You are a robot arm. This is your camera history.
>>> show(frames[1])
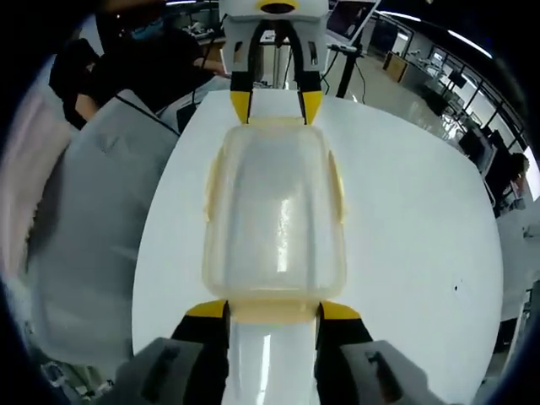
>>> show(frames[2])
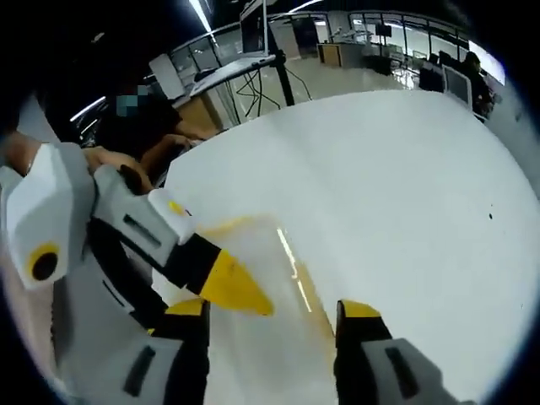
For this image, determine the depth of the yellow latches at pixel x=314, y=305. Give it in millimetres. 166
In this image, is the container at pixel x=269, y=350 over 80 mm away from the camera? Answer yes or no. yes
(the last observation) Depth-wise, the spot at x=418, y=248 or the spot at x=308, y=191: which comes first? spot at x=418, y=248
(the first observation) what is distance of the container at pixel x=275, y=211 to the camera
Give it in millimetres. 139
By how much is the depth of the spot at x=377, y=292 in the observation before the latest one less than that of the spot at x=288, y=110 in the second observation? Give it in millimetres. 212
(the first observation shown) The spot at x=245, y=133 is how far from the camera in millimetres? 169
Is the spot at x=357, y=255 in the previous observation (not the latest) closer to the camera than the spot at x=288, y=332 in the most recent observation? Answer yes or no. no
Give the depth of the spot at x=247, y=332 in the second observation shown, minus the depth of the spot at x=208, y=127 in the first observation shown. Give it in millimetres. -146
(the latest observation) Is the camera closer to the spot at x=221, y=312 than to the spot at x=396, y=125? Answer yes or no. yes
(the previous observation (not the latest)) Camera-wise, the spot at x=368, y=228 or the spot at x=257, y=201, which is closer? spot at x=257, y=201
